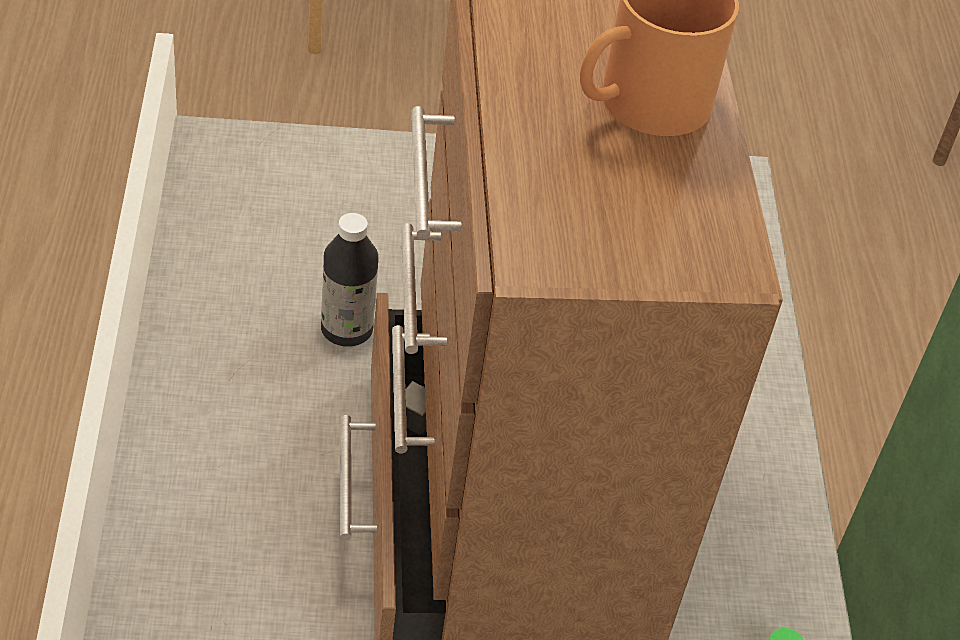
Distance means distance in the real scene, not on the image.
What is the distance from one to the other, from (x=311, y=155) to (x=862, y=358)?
143.3cm

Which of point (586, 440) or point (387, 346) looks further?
point (387, 346)

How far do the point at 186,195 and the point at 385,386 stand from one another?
18.96 inches

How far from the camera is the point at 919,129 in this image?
11.889 ft

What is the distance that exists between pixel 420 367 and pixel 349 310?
0.099 metres

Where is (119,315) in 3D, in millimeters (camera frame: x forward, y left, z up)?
(1735, 369, 5)

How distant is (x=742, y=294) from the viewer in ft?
3.994

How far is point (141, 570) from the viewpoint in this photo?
1673 mm

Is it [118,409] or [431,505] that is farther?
[118,409]

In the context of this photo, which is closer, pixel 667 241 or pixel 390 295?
pixel 667 241

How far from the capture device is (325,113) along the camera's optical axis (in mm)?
3473

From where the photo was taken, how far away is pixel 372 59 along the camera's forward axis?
360.3 centimetres

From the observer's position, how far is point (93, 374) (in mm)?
1680

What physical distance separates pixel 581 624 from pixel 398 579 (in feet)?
0.572

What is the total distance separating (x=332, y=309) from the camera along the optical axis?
185.6 cm

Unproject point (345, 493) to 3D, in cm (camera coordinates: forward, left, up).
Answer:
(166.1, 13.2, -17.0)

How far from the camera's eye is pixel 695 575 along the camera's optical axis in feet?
5.686
